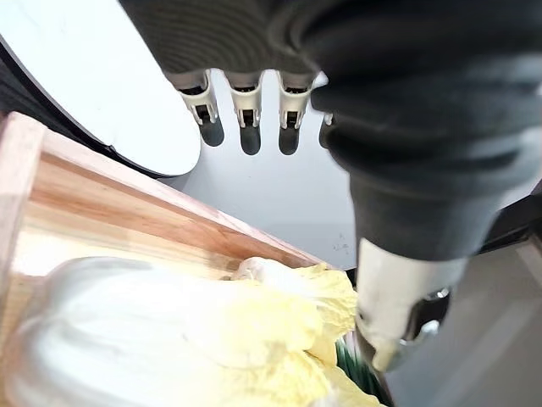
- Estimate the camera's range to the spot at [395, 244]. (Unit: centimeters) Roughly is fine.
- 7 cm.
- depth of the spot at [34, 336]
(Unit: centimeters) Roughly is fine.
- 10 cm.
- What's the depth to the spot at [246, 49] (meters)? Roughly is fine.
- 0.07 m.
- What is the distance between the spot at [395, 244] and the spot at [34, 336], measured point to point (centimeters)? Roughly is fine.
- 14 cm.
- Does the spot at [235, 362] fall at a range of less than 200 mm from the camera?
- Yes.
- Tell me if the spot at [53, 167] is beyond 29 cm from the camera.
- No.
